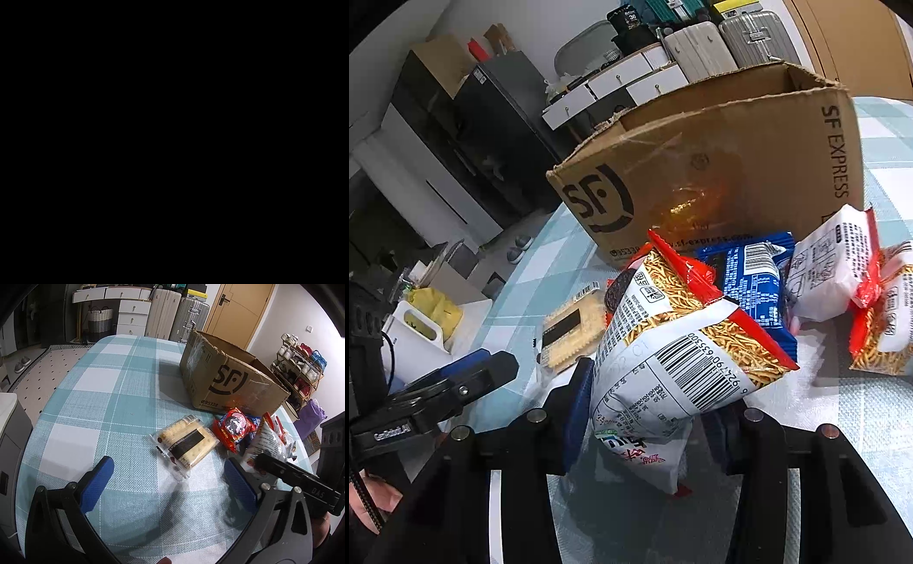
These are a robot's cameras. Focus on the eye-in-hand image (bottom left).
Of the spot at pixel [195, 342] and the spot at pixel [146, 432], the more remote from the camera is the spot at pixel [195, 342].
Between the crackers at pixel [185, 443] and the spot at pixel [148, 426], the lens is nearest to the crackers at pixel [185, 443].
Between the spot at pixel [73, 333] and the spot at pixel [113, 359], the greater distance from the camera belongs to the spot at pixel [73, 333].
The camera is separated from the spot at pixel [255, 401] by 21.4 cm.
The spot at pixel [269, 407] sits 22.7 cm from the camera.
